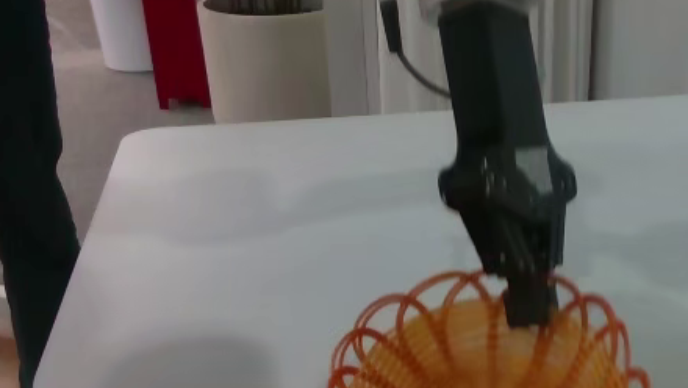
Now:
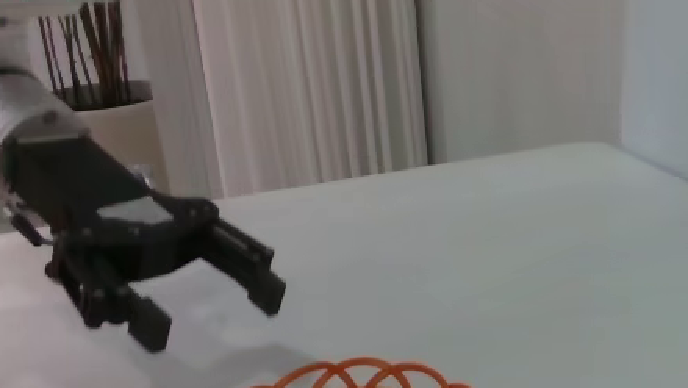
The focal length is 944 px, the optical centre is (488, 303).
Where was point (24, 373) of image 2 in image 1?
[184, 253]
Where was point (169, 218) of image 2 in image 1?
moved
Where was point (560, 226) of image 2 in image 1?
out of view
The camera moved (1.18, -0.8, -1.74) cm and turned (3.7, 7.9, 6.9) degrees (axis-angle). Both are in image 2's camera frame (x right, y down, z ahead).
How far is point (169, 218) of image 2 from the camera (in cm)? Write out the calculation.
In image 1: it moved, so can't triangulate
Depth by eye ~ 45.0 cm
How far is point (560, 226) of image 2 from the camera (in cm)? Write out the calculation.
In image 1: out of view, so can't triangulate
Depth by eye ~ 72.8 cm
